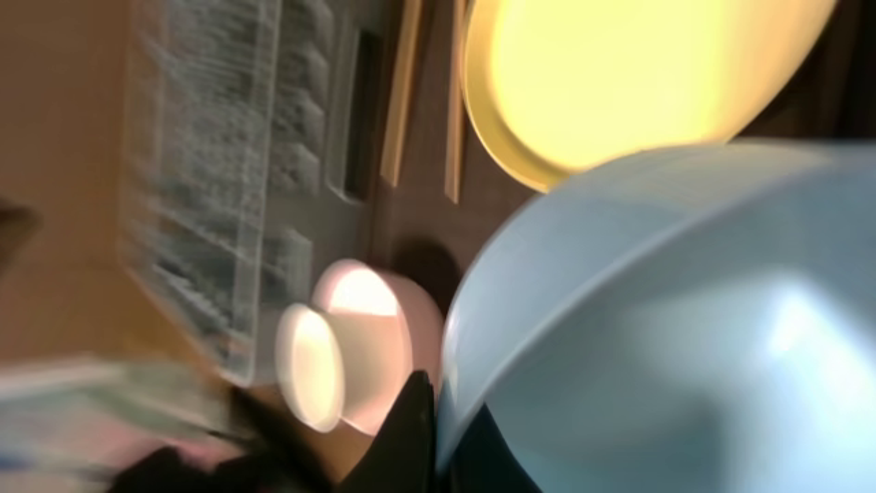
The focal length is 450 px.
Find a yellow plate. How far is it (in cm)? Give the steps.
Location: (604, 80)
Edges: (464, 95), (774, 95)
Apparent size = 774 − 464 = 310 px
Physical size ≈ 16.6 cm
Distance = focal length × physical size / apparent size = 450 × 16.6 / 310 = 24.1 cm
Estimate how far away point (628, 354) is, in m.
0.129
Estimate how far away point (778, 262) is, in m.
0.113
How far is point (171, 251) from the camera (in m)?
0.670
